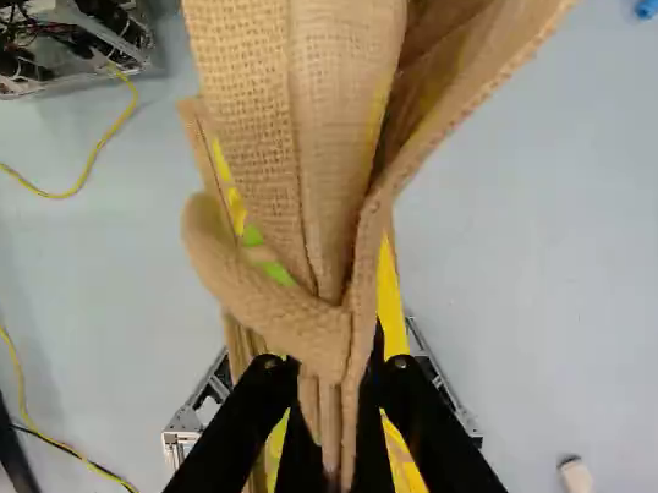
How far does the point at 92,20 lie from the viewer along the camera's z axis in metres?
0.570

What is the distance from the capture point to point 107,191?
989 mm

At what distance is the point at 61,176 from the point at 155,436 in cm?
105.4

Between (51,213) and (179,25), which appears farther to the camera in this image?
(51,213)

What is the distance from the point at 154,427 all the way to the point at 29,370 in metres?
0.545

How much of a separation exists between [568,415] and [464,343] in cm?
54.5

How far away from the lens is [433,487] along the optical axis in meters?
0.098

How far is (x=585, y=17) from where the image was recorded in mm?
833

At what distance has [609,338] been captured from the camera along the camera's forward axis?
3.491 feet

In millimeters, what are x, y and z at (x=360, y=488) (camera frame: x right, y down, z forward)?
(9, 69, 84)

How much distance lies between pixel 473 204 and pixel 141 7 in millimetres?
1146

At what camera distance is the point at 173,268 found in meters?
1.049

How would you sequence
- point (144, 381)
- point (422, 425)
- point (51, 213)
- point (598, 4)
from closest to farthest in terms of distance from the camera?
point (422, 425), point (598, 4), point (51, 213), point (144, 381)

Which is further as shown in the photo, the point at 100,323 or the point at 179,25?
the point at 100,323

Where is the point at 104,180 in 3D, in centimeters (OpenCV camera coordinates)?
(-76.1, -22.4, 98.0)

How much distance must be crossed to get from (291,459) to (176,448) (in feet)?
1.882

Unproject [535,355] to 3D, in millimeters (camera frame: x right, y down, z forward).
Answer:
(767, 406, 1083)

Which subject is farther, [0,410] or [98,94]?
[0,410]

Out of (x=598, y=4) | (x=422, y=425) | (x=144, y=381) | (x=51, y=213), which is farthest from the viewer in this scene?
(x=144, y=381)

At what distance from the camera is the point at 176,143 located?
942mm

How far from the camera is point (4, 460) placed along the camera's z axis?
1194mm

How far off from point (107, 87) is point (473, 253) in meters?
1.317

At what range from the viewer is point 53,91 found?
908mm
